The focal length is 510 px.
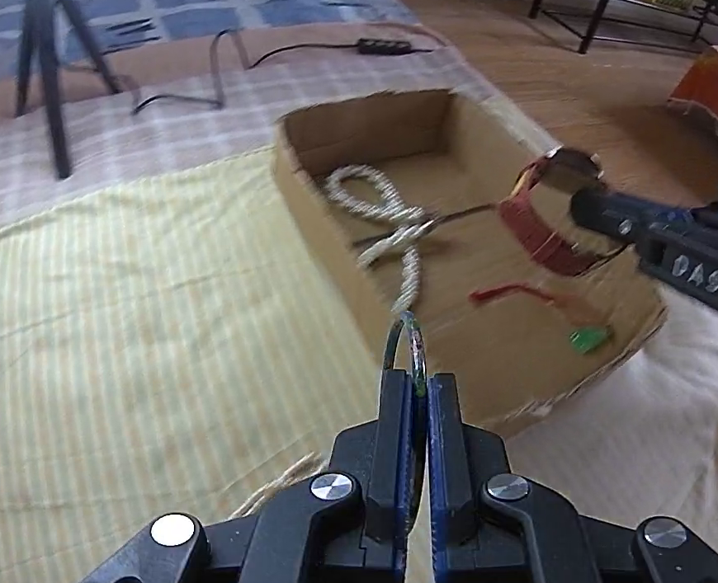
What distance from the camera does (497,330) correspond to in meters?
0.321

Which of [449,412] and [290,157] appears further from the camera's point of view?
[290,157]

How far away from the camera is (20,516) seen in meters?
0.208

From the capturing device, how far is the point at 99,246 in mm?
325

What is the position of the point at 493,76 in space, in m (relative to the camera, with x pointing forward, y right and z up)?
(1.313, 0.371, 0.609)

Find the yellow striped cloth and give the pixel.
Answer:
[0, 363]

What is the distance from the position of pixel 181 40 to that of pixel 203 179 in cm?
27.5

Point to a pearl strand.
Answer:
[281,479]

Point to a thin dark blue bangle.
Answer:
(404, 343)

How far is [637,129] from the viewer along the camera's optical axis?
4.150 feet

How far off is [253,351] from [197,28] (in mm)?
513

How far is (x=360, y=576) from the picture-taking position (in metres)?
0.069

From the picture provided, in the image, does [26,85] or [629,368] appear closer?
[629,368]

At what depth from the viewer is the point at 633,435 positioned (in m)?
0.284

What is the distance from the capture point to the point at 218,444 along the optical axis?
0.842 feet

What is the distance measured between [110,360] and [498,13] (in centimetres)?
192.0

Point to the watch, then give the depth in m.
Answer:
(538,224), 0.199 m

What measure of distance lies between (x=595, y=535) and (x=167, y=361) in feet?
0.856

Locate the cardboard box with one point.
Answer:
(314, 215)

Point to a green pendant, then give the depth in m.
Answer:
(588,336), 0.321 m

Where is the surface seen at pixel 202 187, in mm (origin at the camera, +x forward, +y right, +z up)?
(374, -122, 78)

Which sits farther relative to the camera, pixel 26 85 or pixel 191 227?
pixel 26 85

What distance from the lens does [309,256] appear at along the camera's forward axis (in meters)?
0.346
